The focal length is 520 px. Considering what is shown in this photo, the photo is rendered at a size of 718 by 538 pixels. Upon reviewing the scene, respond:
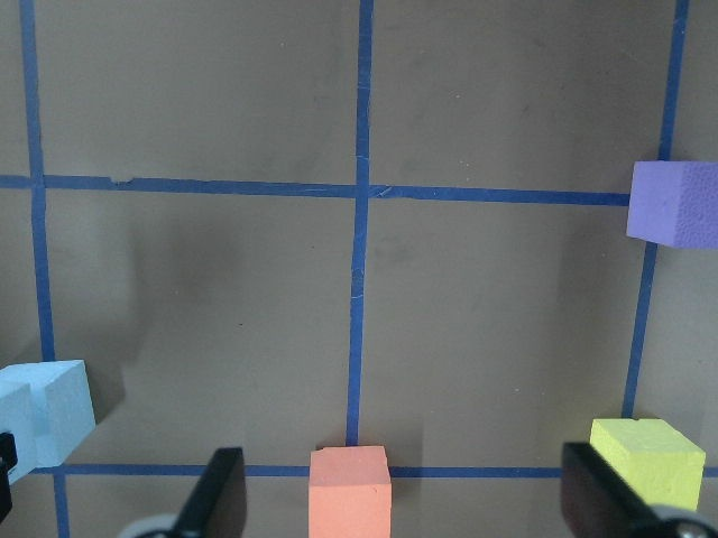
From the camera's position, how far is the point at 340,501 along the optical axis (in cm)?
38.6

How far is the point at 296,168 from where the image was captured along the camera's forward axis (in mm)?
399

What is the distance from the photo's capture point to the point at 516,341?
43.4cm

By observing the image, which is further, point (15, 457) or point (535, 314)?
point (535, 314)

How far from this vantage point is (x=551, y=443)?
0.452 m

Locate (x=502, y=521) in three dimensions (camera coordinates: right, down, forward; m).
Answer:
(0.122, 0.231, 0.465)

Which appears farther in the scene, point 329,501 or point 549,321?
point 549,321

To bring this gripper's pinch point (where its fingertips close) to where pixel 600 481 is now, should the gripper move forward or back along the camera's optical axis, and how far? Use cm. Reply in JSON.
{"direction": "back", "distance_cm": 3.8}

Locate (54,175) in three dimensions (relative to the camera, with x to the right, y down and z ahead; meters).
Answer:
(-0.235, -0.068, 0.391)

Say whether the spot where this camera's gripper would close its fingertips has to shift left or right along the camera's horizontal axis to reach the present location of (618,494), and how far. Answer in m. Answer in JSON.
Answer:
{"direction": "right", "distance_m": 0.046}

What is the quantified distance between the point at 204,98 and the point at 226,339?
18.8cm

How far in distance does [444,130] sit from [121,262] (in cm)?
27.2

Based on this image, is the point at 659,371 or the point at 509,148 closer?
the point at 509,148

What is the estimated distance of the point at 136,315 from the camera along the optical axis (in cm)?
41.5

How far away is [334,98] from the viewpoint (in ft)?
1.283

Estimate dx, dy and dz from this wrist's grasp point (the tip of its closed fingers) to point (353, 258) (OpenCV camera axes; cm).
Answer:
(-2.0, -6.6, 25.5)

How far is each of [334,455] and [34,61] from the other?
378 mm

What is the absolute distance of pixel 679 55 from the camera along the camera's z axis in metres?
0.396

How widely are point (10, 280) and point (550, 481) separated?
0.480m

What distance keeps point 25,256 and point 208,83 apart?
0.196 m

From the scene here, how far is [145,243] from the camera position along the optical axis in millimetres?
404

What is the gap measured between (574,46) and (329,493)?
0.384 meters

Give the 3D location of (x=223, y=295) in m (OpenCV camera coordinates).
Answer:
(-0.114, 0.024, 0.415)

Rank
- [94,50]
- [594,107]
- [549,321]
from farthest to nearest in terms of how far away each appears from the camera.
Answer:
[549,321] → [594,107] → [94,50]

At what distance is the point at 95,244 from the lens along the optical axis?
0.402 metres

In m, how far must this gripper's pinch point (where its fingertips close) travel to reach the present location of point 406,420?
0.293

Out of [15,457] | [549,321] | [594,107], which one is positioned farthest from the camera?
[549,321]
